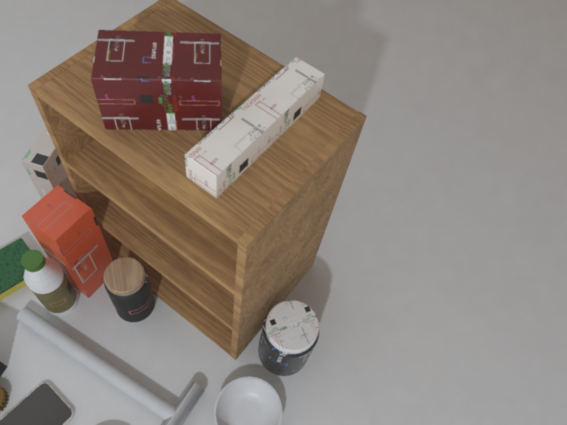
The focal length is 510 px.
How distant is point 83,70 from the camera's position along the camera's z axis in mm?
596

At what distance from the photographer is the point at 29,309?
0.840 meters

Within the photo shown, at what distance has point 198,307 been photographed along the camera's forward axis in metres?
0.882

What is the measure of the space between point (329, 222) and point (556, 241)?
469mm

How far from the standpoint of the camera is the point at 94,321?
86.2 centimetres

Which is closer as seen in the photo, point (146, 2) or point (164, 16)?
point (164, 16)

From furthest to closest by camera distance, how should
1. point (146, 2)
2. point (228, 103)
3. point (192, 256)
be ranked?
point (146, 2), point (192, 256), point (228, 103)

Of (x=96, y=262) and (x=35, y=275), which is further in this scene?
(x=96, y=262)

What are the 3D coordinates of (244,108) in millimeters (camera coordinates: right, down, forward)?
(-41, -109, 540)

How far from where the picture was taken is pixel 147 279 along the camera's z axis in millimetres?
793

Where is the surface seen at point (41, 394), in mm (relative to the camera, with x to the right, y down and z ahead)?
(-372, 280, 788)

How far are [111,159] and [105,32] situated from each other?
21.3cm

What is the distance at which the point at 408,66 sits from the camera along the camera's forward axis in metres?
1.271

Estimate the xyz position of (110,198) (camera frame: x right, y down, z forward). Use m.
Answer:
(-0.227, -0.018, 0.674)

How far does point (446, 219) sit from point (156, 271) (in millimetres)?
582

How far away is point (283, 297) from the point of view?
887mm

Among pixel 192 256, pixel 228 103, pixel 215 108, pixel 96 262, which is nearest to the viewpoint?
pixel 215 108

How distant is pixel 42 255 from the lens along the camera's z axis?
73.7 centimetres

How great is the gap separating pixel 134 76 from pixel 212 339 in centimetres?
49.8

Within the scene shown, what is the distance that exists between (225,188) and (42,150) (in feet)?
1.380

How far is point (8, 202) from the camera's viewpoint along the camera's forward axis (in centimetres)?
96.0

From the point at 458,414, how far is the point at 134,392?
524mm
